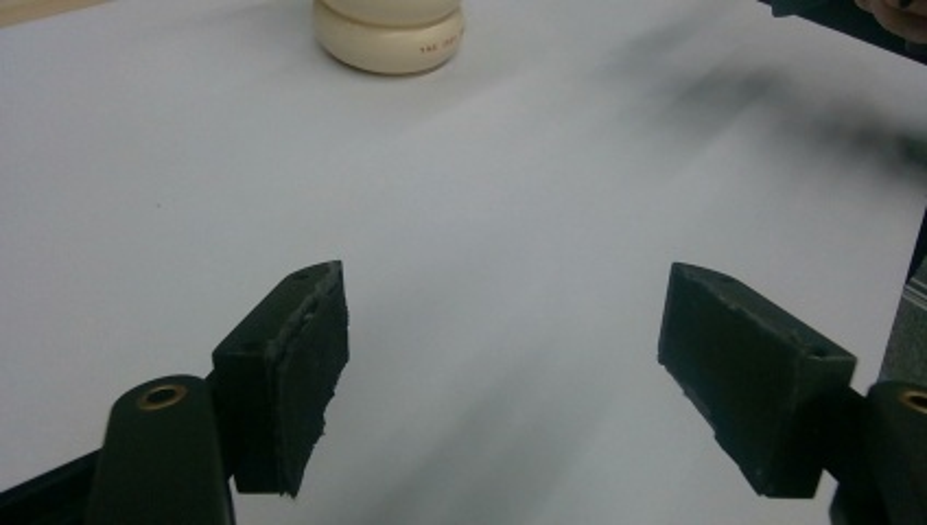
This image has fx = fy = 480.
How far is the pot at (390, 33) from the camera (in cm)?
31.1
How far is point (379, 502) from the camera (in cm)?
16.2
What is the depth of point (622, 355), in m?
0.209
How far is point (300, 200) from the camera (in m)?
0.240
